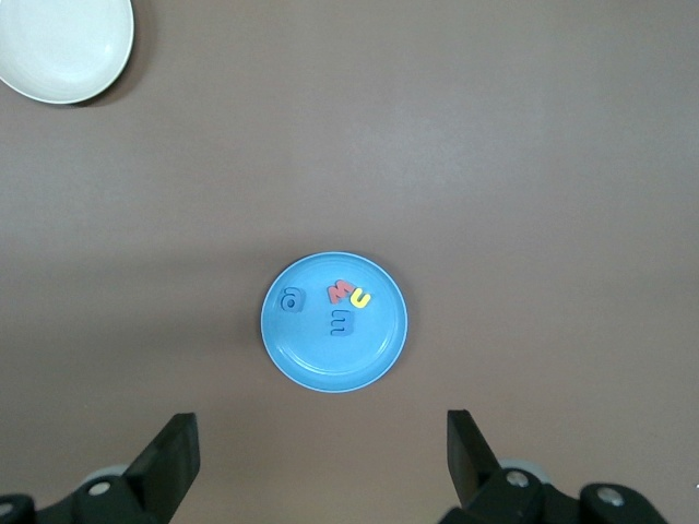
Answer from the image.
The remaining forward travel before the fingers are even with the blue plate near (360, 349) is 42 cm.
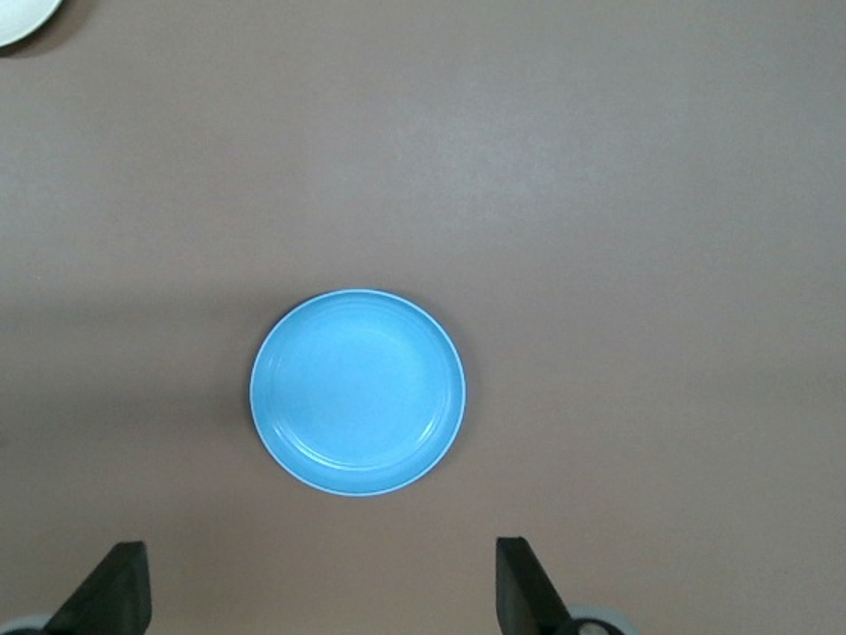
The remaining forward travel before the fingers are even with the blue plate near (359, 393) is 39 cm.
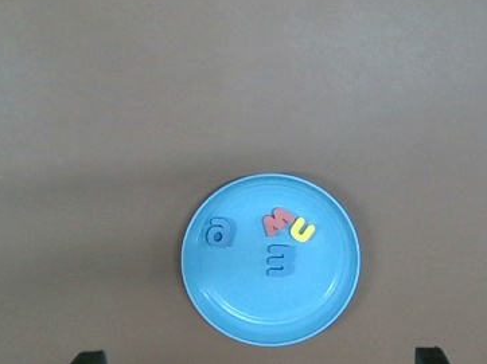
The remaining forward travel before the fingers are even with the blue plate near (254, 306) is 42 cm.
